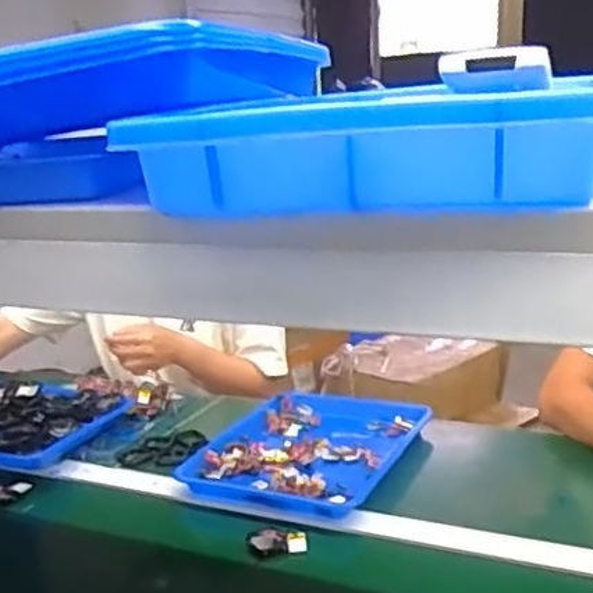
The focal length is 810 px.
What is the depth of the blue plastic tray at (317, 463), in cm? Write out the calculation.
Edge pixels: (175, 476), (429, 413)
Real span: about 35.5 cm
Span in pixels = sqrt((429 - 175)^2 + (476 - 413)^2) = 262 px
Distance from the camera = focal length * real span / span in pixels = 810 * 35.5 / 262 = 109.8 cm
